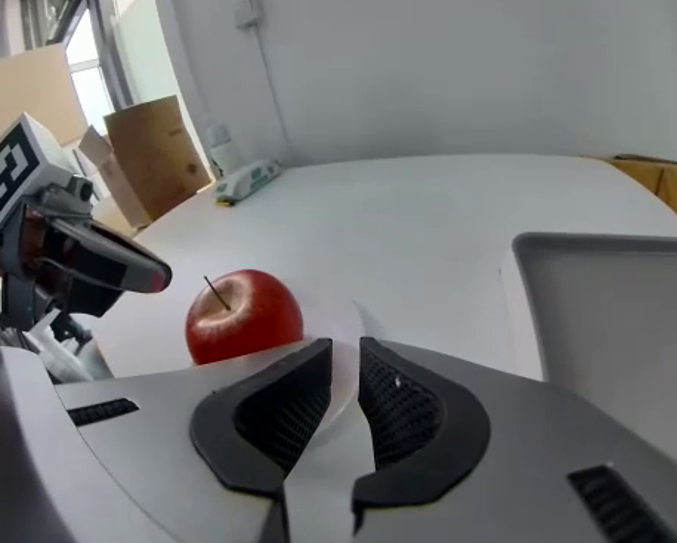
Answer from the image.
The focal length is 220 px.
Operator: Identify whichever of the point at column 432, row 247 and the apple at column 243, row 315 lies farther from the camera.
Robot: point at column 432, row 247
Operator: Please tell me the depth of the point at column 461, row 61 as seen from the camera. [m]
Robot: 0.346
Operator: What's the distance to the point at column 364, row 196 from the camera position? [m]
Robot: 0.360
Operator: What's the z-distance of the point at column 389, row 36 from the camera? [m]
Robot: 0.350
